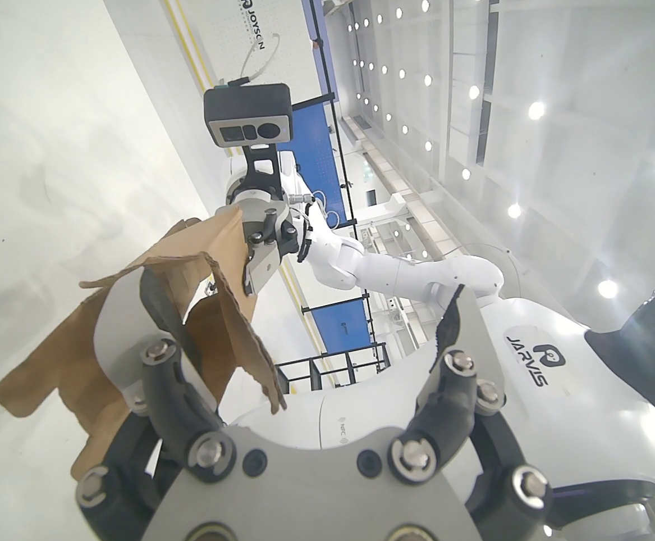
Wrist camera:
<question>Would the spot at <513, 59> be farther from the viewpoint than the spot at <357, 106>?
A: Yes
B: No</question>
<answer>B</answer>
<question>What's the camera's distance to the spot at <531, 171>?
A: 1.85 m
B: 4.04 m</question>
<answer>B</answer>
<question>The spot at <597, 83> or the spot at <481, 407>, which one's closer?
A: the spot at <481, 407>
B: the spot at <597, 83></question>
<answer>A</answer>
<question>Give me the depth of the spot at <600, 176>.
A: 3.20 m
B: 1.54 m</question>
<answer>A</answer>
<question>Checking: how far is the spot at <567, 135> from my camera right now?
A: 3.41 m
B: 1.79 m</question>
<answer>A</answer>
